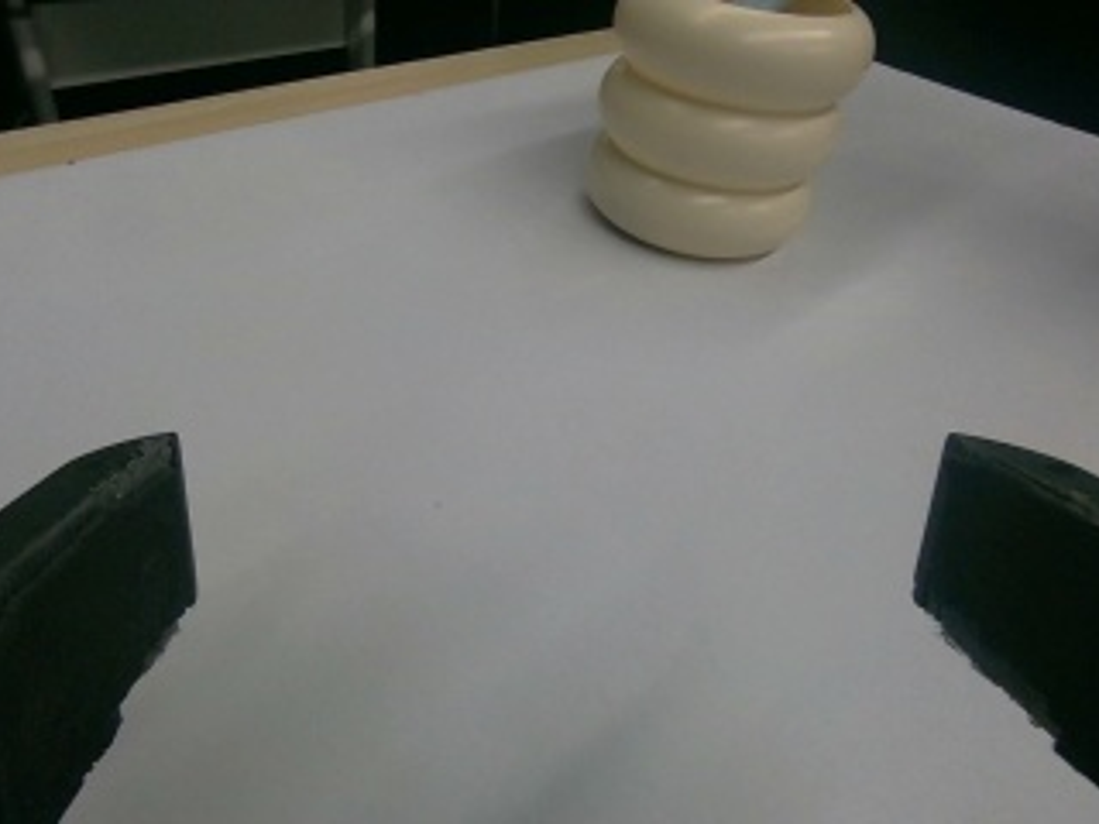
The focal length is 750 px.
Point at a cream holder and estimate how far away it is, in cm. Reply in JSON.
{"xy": [733, 77], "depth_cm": 27.4}
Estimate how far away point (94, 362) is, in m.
0.237
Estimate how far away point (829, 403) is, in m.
0.266
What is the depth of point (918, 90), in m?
0.558
